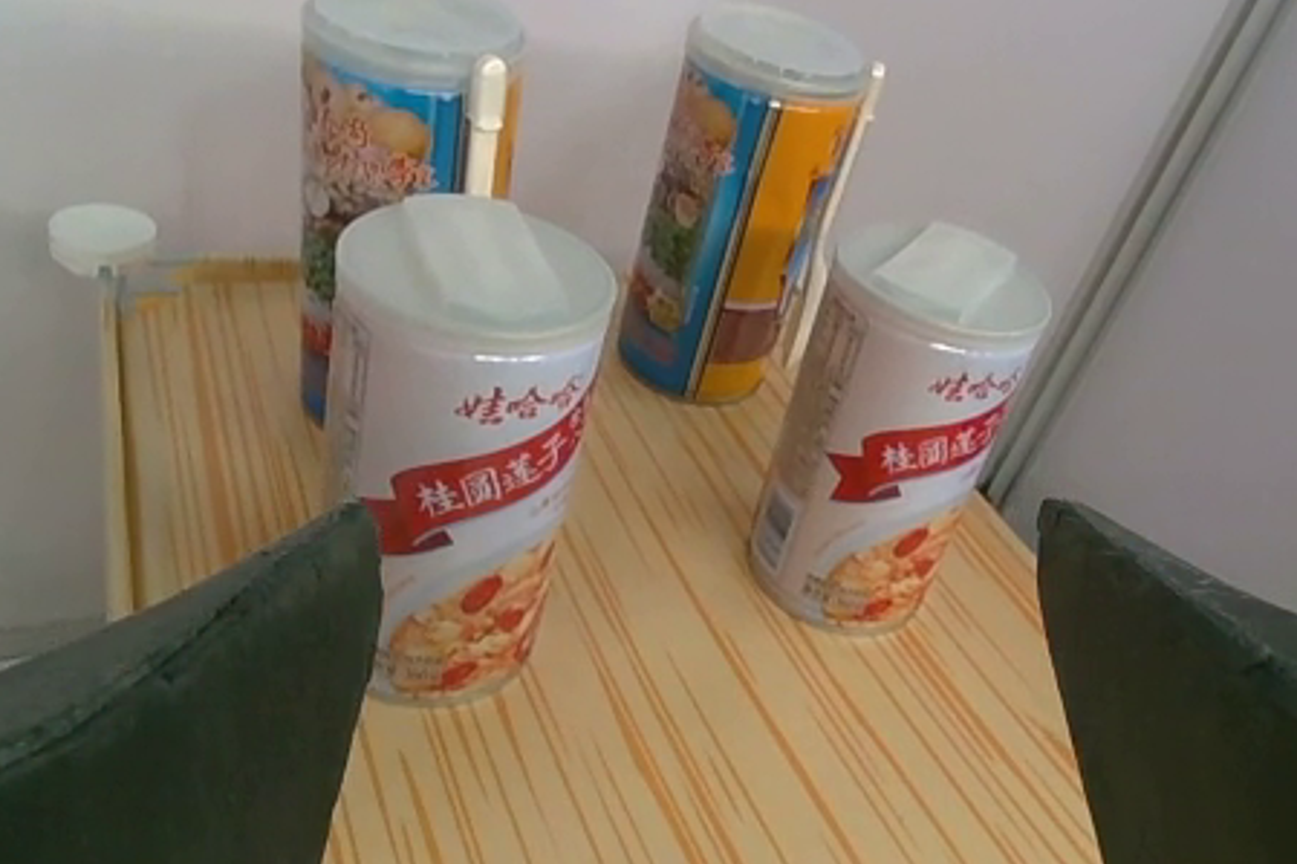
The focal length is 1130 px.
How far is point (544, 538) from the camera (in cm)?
29.4
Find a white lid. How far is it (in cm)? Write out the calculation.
Location: (761, 44)
Edge pixels: (694, 25), (865, 77)
Apparent size = sqrt((865 - 694)^2 + (77 - 25)^2) = 179 px
True size ≈ 6.3 cm
Distance from the camera = focal length * true size / apparent size = 1130 * 6.3 / 179 = 39.8 cm
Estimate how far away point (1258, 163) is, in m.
0.832
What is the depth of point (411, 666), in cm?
29.5
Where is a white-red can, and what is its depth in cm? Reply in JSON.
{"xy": [928, 330], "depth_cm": 31.0}
